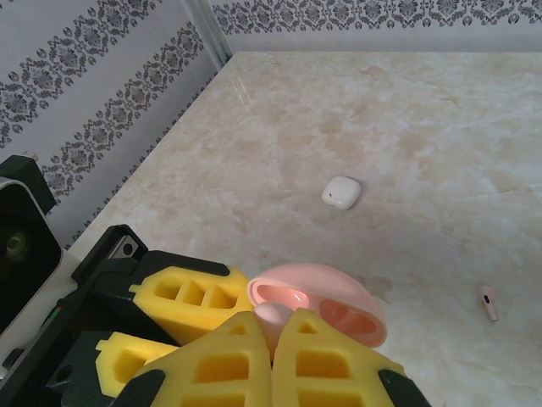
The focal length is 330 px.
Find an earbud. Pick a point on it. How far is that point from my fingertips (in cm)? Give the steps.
Where the fingertips would meet: pixel (273, 333), depth ≈ 9.3 cm
Earbud: pixel (486, 292), depth ≈ 32.0 cm
Forward = object depth − fingertip depth = 32.0 − 9.3 = 22.7 cm
Right of the fingertips ≈ 20.9 cm
Down from the fingertips ≈ 4.8 cm
Total distance = √(forward² + right² + down²) = √(22.7² + 20.9² + 4.8²) = 31.2 cm
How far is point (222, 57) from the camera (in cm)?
83.9
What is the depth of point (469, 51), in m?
0.540
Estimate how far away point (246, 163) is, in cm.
56.5
